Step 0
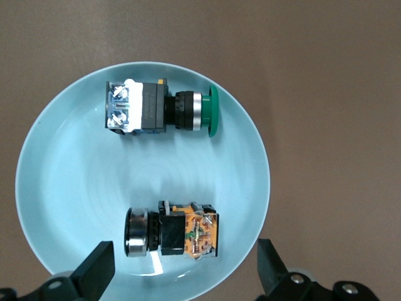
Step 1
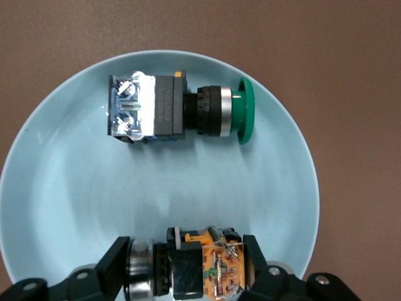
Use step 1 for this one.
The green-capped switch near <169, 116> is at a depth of 0.129m.
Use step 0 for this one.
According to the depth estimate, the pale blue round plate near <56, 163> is 0.185m from the camera.
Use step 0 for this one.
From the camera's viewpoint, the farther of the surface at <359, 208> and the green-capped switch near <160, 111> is the surface at <359, 208>.
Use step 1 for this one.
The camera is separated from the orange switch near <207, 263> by 0.121m.
